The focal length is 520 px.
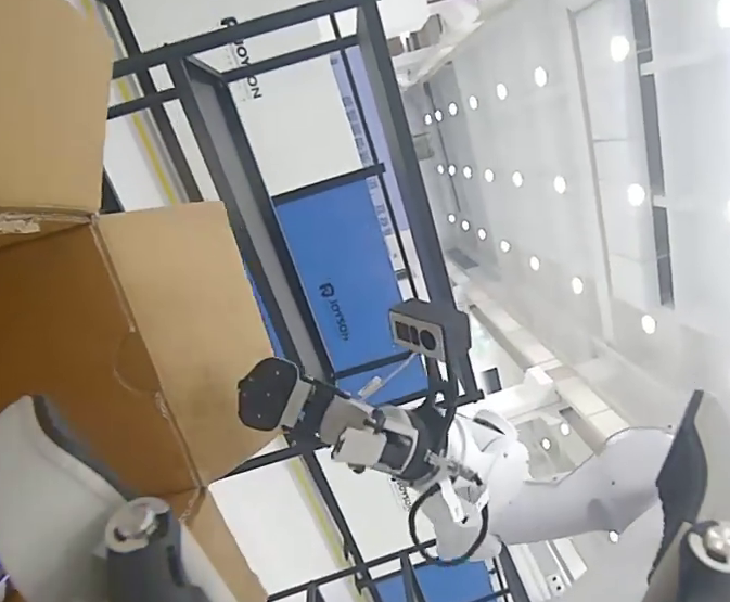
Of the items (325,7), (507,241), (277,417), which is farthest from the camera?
(507,241)

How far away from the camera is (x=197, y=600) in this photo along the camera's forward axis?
0.070 meters

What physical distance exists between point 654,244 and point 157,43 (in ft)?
18.678

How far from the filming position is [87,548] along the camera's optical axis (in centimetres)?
8.0

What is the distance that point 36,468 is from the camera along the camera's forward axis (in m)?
0.082

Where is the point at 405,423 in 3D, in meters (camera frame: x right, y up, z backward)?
(0.031, -0.095, -0.399)

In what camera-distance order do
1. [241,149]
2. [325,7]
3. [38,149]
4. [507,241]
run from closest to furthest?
[38,149] → [325,7] → [241,149] → [507,241]

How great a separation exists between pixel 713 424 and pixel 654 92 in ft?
22.446

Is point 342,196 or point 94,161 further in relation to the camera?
point 342,196

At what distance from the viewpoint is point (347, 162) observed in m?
3.022

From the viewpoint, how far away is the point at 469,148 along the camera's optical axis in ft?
28.991

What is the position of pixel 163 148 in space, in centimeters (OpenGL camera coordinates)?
(-106.0, 80.1, -302.5)

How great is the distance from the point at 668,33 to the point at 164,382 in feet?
21.604

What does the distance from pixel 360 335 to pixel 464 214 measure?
6144 millimetres

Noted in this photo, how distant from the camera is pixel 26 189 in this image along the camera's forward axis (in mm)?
313

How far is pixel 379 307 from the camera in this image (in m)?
3.244

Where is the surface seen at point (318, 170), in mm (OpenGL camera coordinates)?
(-248, 706, -3025)

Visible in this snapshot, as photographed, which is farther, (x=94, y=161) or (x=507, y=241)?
(x=507, y=241)

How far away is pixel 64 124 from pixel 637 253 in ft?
23.183

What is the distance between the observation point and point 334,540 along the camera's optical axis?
3626 mm

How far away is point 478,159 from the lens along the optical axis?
8.817 meters

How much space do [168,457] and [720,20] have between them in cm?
622.3

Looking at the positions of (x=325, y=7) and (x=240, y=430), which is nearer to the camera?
(x=240, y=430)
